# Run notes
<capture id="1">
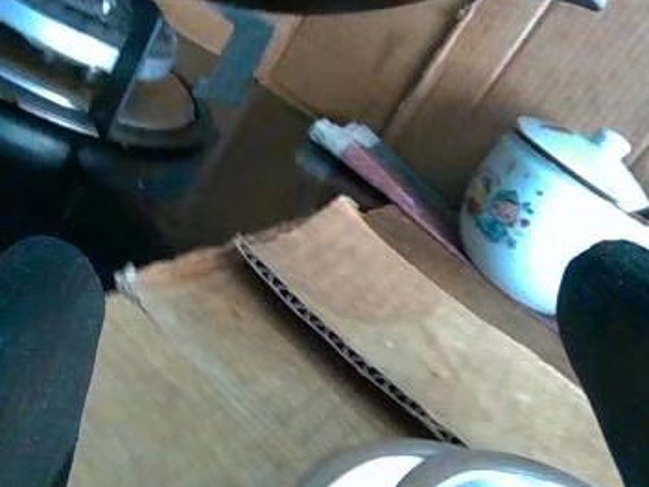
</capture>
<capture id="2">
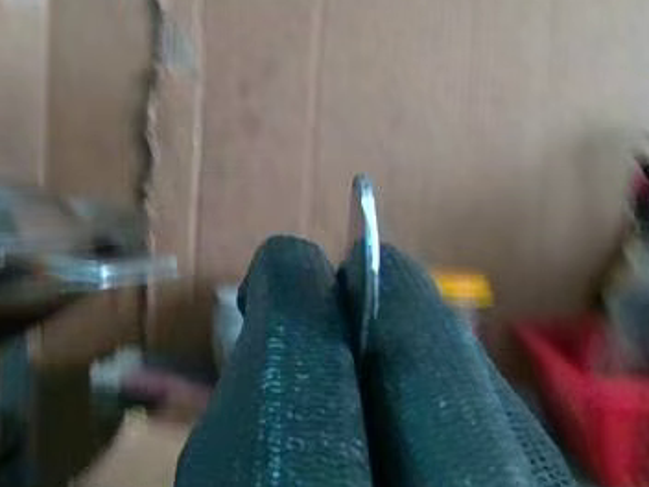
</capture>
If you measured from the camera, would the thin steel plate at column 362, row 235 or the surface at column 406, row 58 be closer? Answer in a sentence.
The thin steel plate at column 362, row 235 is closest.
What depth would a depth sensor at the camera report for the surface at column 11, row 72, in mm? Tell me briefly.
Roughly 720 millimeters from the viewpoint.
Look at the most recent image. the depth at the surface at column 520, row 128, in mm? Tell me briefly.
About 701 millimeters from the camera.
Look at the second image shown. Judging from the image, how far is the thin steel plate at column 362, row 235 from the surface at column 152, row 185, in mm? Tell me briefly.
Looks like 662 millimeters.
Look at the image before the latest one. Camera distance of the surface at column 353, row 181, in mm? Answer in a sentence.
It's about 493 millimeters away.
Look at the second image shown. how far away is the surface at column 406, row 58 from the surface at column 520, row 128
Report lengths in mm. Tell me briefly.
Just about 123 millimeters.
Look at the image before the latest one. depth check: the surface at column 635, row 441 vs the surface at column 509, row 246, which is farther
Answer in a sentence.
That would be the surface at column 509, row 246.
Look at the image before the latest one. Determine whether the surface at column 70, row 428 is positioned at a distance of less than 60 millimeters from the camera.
no
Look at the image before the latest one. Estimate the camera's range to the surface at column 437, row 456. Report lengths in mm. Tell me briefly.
172 millimeters from the camera.
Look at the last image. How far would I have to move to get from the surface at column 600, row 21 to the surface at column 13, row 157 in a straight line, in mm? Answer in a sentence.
It comes to 571 millimeters.
